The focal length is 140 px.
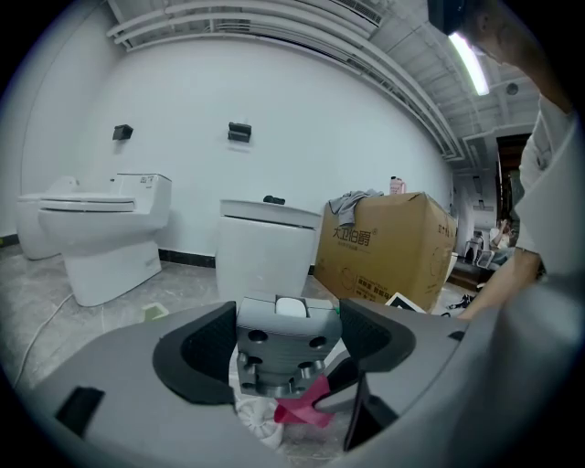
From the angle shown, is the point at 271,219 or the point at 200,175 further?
the point at 200,175

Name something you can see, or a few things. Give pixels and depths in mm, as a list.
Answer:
- grey block [281,352]: 86 mm

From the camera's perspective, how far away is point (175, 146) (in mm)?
775

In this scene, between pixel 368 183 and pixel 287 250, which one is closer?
pixel 287 250

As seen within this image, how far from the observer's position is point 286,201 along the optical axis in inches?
41.79

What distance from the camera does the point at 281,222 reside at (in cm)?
31.6

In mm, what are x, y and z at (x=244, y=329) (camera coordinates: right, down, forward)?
(-30, 64, 81)

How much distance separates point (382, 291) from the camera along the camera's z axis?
556 millimetres

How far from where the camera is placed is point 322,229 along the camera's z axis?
1.156 m

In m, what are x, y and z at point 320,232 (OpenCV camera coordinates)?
(0.270, -0.028, 1.172)

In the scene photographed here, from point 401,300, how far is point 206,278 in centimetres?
96.4

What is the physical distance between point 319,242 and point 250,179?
2.498 ft

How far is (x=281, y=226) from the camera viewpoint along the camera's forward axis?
0.316 meters

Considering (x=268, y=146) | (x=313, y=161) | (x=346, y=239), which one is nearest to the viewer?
(x=346, y=239)

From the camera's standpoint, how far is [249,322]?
8.1cm

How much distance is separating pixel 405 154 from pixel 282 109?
1623 mm

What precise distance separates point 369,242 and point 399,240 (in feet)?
0.575

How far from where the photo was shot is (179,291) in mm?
595
